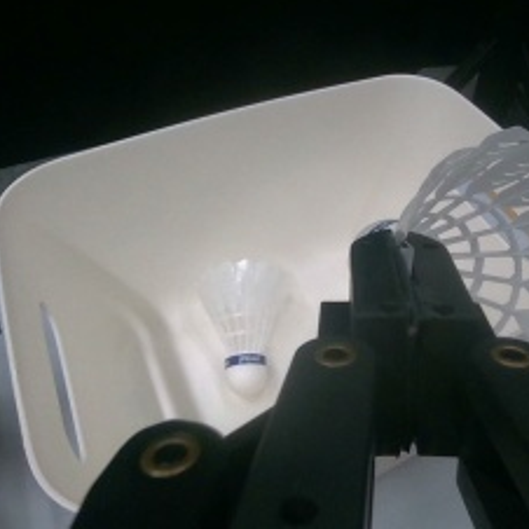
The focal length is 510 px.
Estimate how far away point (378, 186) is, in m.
0.382
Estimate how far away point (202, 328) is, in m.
0.360
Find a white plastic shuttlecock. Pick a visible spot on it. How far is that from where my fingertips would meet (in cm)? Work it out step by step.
Where the fingertips would meet: pixel (383, 277), depth ≈ 11.2 cm
White plastic shuttlecock: pixel (242, 286), depth ≈ 32.2 cm
Ahead = object depth − fingertip depth = 32.2 − 11.2 = 21.0 cm
Right of the fingertips ≈ -7.2 cm
Down from the fingertips ≈ 1.8 cm
Total distance = √(ahead² + right² + down²) = √(21.0² + (-7.2)² + 1.8²) = 22.3 cm
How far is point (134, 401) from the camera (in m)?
0.307
